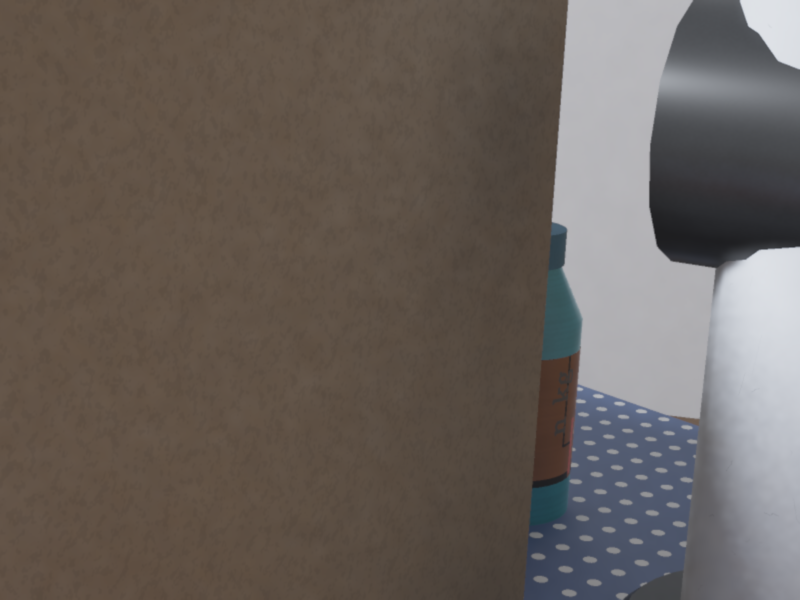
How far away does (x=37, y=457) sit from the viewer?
0.270m

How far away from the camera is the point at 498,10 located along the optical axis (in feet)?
1.281

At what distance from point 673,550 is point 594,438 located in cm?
11.4

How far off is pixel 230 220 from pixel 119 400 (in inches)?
1.79

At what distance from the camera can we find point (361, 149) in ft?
1.133

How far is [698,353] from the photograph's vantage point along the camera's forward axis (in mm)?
3114

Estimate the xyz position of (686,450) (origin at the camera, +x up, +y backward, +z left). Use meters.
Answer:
(-0.065, -0.635, -0.123)

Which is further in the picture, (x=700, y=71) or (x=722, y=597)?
(x=722, y=597)

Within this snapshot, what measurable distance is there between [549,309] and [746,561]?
0.173 m

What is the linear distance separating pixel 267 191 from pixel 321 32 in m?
0.038

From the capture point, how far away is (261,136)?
12.25 inches

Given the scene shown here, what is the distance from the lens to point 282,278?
1.073ft

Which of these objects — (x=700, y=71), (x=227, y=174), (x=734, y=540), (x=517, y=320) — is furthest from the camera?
(x=517, y=320)

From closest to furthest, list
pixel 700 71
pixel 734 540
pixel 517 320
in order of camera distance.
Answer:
1. pixel 700 71
2. pixel 734 540
3. pixel 517 320

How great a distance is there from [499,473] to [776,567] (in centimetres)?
9.8

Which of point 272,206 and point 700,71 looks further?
point 700,71

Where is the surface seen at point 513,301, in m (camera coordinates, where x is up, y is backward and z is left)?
(0.000, -0.429, -0.033)

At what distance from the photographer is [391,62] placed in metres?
0.350

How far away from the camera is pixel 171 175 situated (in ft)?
0.946

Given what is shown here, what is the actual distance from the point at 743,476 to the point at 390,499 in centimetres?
9.0

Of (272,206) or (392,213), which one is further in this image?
(392,213)

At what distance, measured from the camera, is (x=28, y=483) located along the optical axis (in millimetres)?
269

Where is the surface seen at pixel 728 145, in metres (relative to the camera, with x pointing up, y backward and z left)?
(0.036, -0.345, -0.077)
